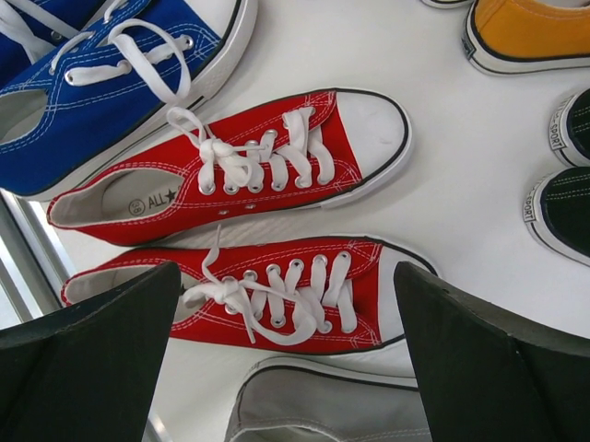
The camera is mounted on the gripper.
### What lateral offset do the fingertips have to make up to be aligned with the red sneaker at 323,147? [inches]
right by 0.9

### What's the depth to the red sneaker at 323,147? [inches]
9.6

